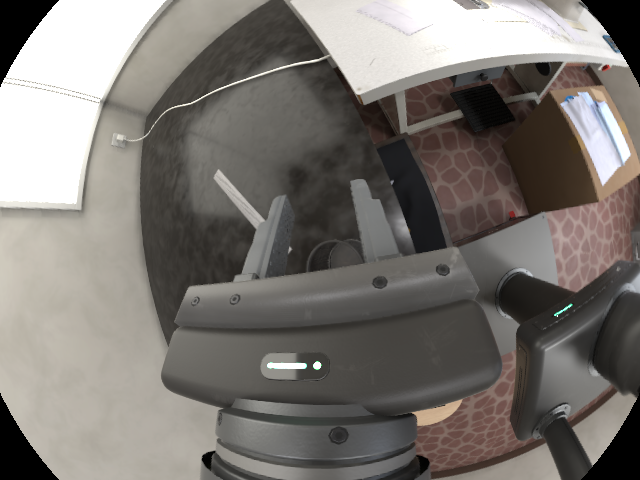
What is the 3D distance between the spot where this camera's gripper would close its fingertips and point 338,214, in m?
0.230

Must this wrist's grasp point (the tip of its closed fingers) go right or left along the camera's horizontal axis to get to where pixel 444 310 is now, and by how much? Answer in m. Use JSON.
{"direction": "right", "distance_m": 0.033}

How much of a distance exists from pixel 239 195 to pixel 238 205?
0.024 m

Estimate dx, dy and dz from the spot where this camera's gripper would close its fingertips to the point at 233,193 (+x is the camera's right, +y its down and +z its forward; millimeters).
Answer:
(-209, -82, 325)

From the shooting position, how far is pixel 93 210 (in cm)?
52.3

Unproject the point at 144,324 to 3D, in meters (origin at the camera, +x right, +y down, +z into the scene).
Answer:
(-0.728, 0.350, 0.626)

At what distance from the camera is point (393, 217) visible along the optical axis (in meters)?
0.341

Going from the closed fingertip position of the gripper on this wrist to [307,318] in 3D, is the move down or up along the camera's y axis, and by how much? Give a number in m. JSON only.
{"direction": "down", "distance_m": 0.052}

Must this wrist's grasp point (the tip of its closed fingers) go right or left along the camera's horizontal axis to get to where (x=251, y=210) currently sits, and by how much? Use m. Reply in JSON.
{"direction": "left", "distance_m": 0.152}

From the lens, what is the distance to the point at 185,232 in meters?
0.567

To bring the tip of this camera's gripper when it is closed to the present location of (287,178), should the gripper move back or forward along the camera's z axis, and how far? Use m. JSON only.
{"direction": "forward", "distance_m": 0.268}

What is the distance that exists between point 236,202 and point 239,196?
0.016 meters

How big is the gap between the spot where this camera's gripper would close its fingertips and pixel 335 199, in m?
0.234

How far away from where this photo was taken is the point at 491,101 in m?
0.661

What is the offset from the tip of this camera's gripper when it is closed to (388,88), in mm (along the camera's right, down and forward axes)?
(122, -242, 151)

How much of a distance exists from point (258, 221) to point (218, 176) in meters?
0.192

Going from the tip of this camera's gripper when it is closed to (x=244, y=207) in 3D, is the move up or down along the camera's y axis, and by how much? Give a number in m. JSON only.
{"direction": "up", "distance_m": 0.044}

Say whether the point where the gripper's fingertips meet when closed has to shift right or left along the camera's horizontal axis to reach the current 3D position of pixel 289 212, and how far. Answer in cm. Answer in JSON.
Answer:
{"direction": "left", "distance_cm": 2.2}

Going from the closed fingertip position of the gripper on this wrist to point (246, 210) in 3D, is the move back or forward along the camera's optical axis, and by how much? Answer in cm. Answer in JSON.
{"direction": "forward", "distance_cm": 30.8}

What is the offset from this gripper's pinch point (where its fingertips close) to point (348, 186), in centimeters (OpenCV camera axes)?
(5.0, -6.6, 21.9)
